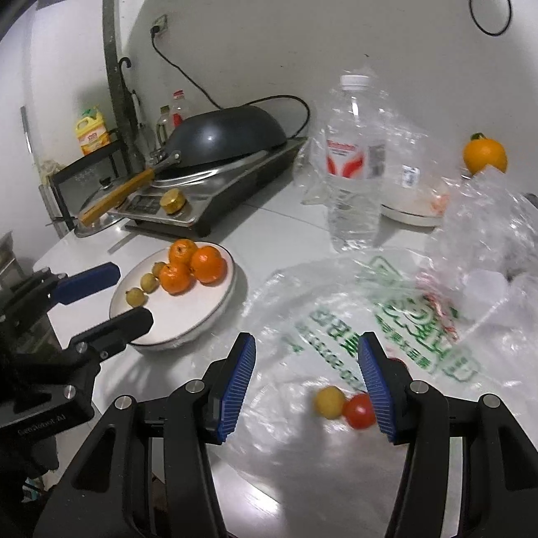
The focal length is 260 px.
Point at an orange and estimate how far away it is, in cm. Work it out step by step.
Position in the image: (207, 264)
Edge pixels: (197, 249), (217, 282)
Size in pixels = sqrt((217 - 197)^2 + (282 - 249)^2) = 39 px
Actual size ≈ 4.6 cm
Distance from the camera = focal length * actual size / size in pixels = 260 * 4.6 / 39 = 30.7 cm
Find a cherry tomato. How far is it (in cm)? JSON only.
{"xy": [359, 411], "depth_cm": 16.3}
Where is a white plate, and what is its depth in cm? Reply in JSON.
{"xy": [177, 314], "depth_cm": 27.0}
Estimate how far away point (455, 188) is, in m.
0.32
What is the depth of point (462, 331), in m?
0.20
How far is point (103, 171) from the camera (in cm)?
88.0
